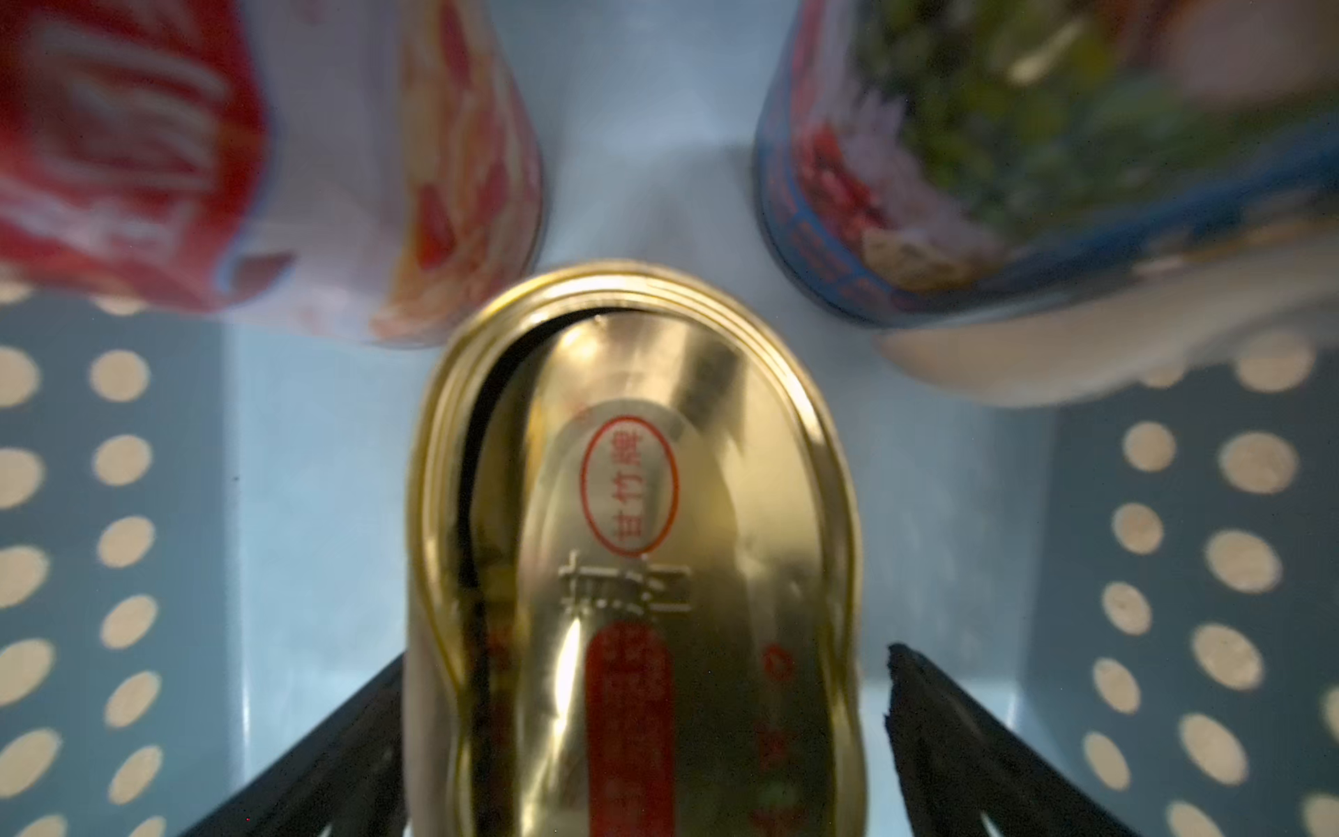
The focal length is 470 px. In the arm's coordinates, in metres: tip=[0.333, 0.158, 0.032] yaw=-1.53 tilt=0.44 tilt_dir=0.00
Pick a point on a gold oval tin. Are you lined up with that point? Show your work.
Gold oval tin: pixel (630, 678)
Where the gripper would land: (664, 683)
Error right in the picture ≈ -0.005 m
Error up in the picture ≈ 0.014 m
Picture right, in the arm's axes = (cos(yaw), sin(yaw)) = (cos(-1.53), sin(-1.53)) = (0.041, -0.999)
Picture up, in the arm's axes = (-sin(yaw), cos(yaw)) = (0.999, 0.041)
Move = error right × picture right + error up × picture up = -0.005 × (0.041, -0.999) + 0.014 × (0.999, 0.041) = (0.014, 0.006) m
Goal = tip + move = (0.333, 0.158) + (0.014, 0.006) = (0.347, 0.164) m
Length of the move = √(0.014² + 0.006²) = 0.015 m
Lined up (within 0.02 m)? 0.015 < 0.02, so yes
